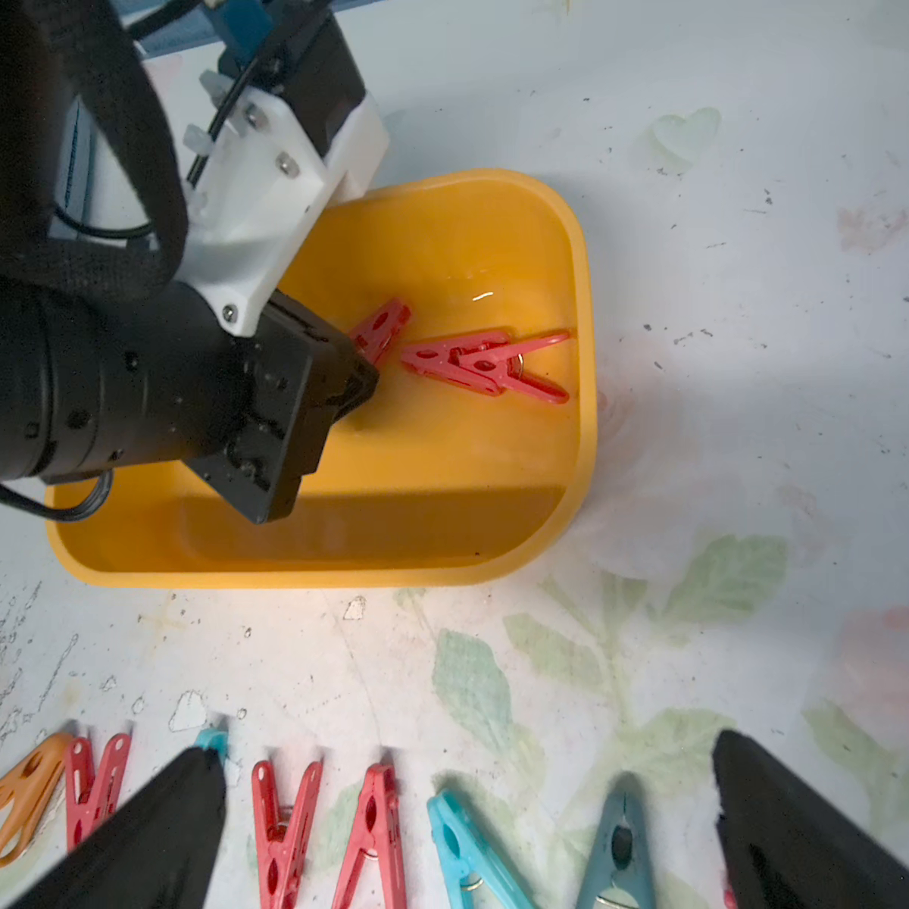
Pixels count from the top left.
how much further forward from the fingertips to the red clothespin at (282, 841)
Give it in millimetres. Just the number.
68
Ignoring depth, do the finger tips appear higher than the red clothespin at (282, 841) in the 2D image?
yes
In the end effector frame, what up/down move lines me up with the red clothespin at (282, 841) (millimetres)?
down by 145
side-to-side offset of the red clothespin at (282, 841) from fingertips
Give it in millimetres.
left by 76
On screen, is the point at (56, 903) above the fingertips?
no
